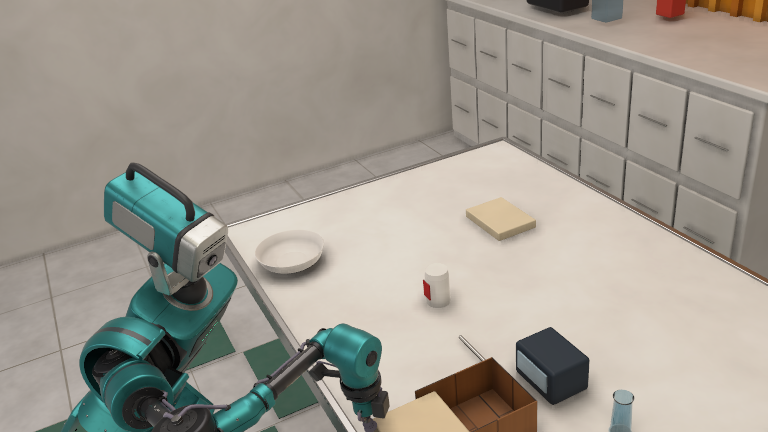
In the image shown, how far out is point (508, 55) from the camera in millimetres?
3734

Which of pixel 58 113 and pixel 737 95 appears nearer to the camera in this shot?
pixel 737 95

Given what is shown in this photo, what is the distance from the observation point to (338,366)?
1.175 metres

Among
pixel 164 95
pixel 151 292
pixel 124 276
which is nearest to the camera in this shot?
pixel 151 292

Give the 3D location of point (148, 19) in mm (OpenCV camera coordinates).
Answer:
(-1154, -963, 3554)

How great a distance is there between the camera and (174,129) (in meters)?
3.837

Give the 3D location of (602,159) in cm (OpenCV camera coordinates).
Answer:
(99.9, -25.8, 331.6)

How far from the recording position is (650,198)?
3.110 metres

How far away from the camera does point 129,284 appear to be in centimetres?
344.7

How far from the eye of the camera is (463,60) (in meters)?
4.149

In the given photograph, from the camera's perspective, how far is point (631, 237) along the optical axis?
72.59 inches

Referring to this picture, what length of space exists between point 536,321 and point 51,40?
2.819 meters

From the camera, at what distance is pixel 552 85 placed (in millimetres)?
3481

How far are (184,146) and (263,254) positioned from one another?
2189 millimetres

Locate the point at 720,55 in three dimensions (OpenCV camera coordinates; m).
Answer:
(1.294, -0.617, 2.790)

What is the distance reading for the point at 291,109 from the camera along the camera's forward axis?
409.7 cm

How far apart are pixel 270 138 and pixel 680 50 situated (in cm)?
220.8

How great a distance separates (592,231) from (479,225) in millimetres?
293

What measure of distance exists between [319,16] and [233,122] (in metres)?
0.744

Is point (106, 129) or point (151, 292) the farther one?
point (106, 129)

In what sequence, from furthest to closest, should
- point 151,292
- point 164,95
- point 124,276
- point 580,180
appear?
point 164,95
point 124,276
point 580,180
point 151,292

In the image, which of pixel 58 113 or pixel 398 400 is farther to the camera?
pixel 58 113

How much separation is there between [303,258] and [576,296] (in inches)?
27.39
